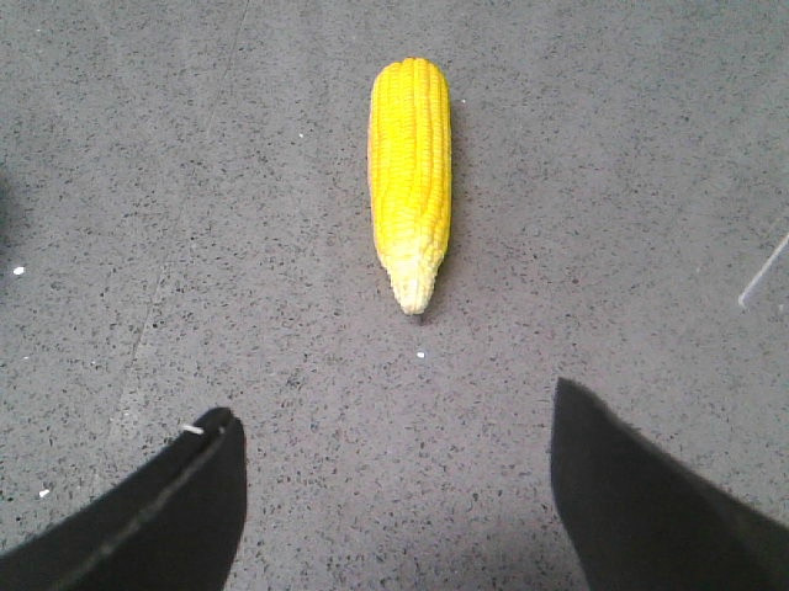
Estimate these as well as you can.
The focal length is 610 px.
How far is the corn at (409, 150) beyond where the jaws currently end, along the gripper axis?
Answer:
25 cm
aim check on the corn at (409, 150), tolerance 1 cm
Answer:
no
